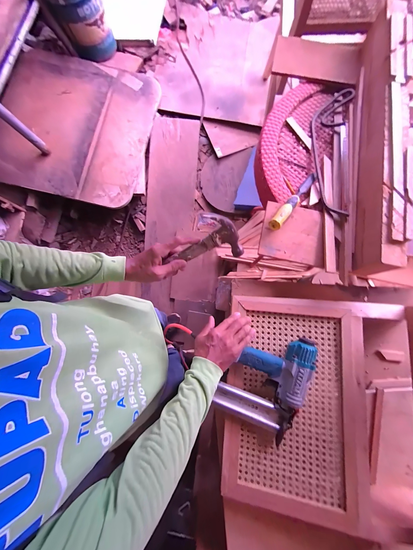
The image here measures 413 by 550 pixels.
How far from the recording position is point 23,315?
0.762 ft

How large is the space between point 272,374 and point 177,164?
1326 mm

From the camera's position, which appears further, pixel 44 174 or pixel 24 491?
pixel 44 174

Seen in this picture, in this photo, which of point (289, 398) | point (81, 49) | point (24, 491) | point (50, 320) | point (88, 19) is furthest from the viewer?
point (81, 49)

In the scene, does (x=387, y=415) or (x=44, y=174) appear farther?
(x=44, y=174)

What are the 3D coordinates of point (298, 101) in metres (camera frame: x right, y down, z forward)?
(0.281, -0.529, 0.614)

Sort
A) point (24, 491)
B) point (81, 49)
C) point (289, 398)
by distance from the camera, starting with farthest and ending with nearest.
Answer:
point (81, 49) > point (289, 398) > point (24, 491)

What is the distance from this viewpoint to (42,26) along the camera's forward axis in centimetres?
122.5

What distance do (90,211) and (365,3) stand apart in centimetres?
190.6

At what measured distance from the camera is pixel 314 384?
481 millimetres

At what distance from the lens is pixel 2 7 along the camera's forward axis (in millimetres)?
1044

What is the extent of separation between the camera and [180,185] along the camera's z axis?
1332 mm

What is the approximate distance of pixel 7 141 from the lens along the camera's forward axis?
1.161m

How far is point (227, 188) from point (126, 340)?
1.173 meters

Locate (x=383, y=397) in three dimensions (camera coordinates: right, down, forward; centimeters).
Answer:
(45.4, 31.5, 51.8)

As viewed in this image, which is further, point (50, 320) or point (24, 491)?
point (50, 320)

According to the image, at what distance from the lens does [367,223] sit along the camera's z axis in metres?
0.442

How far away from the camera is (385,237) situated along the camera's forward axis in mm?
410

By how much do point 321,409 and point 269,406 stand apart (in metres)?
0.121

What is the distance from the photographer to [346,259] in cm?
48.2

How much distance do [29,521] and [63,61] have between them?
6.355 ft

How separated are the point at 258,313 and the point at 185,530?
1596 mm

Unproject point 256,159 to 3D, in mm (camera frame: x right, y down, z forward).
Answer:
(148, -339, 593)
